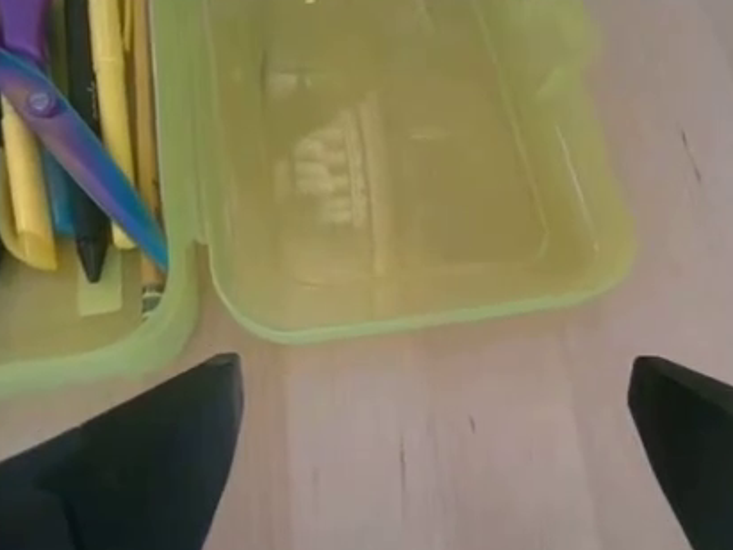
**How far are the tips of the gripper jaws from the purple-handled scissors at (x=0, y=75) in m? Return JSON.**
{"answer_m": 0.202}

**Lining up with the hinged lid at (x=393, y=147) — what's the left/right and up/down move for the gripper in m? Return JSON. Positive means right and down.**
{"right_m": -0.006, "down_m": -0.031}

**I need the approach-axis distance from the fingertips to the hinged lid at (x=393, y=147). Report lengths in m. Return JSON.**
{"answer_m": 0.132}

